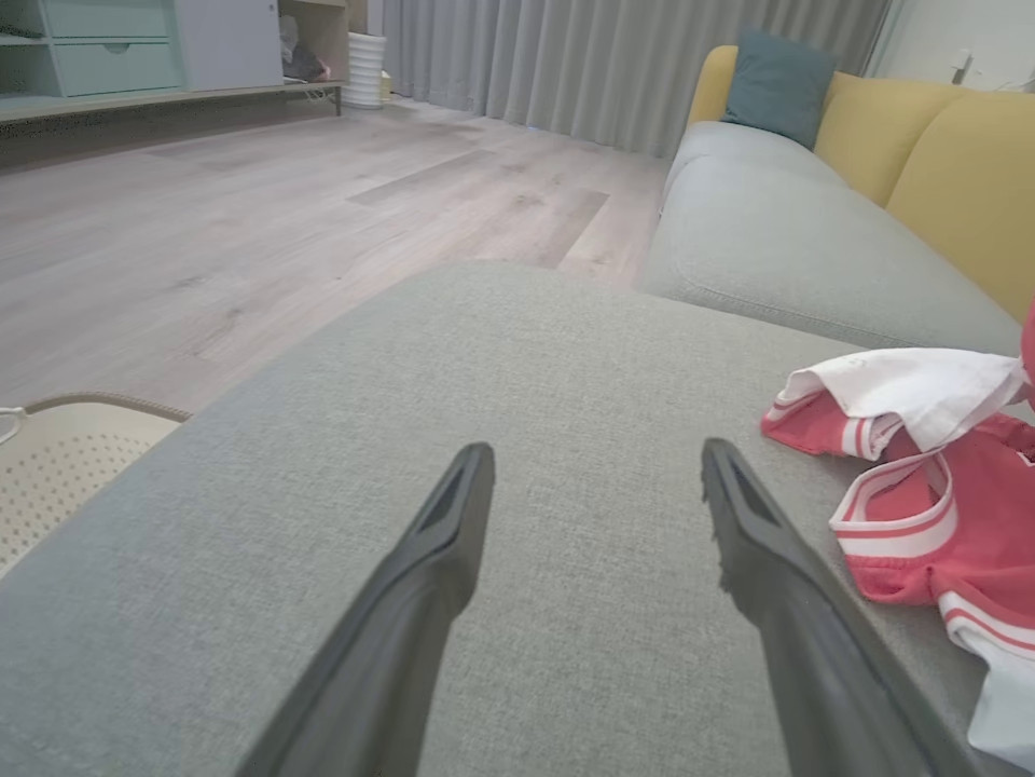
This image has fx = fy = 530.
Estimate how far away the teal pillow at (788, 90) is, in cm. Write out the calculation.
Physical span ≈ 42.5 cm
Edges: (733, 76), (822, 100)
Span in the image = √((822 − 733)² + (100 − 76)²) = 92 px
Depth = focal length × physical span ÷ span in the image = 530 × 42.5 ÷ 92 = 244.8 cm
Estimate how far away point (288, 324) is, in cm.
100.7
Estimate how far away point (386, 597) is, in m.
0.070
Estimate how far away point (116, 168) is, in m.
1.511
